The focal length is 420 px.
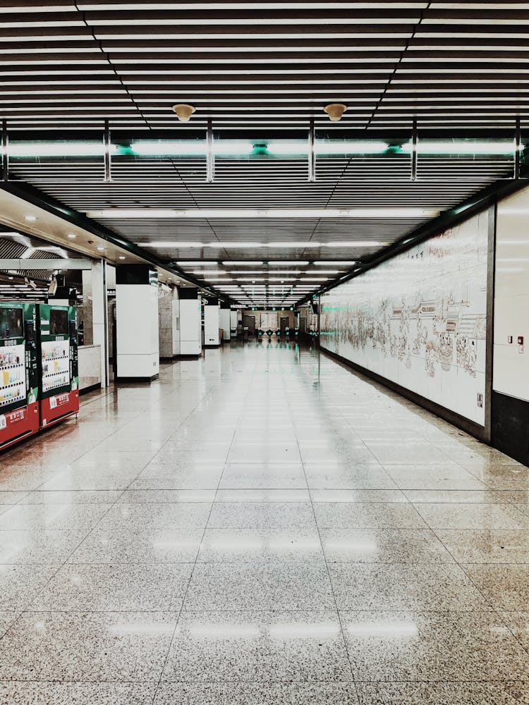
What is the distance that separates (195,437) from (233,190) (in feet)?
12.0

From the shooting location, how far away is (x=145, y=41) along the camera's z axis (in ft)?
10.3

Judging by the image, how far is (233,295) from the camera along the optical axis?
30.1 metres

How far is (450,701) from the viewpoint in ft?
6.15

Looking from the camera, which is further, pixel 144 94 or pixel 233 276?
pixel 233 276

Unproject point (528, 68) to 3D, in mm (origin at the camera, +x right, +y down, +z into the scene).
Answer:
(2153, -2313, 3451)

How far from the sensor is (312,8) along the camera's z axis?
9.36ft

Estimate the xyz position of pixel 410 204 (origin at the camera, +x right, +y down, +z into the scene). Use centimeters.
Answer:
(242, -246, 701)

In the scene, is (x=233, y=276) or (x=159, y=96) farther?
(x=233, y=276)

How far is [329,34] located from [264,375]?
1150 cm

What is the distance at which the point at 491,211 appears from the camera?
592cm

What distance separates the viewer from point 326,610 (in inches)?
96.9

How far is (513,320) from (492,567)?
11.5 ft

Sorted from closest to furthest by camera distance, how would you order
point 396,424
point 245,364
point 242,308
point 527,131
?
1. point 527,131
2. point 396,424
3. point 245,364
4. point 242,308

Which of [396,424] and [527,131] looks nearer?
[527,131]

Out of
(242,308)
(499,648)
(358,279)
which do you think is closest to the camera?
(499,648)

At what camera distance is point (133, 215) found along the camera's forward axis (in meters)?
7.48

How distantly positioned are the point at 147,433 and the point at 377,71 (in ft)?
18.2

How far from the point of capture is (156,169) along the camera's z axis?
519 cm

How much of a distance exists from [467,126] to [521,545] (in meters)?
3.97

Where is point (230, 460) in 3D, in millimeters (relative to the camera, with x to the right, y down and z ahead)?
(-415, 1342, 5250)

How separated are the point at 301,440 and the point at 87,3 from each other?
522 cm

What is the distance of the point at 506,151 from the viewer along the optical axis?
4.77 meters
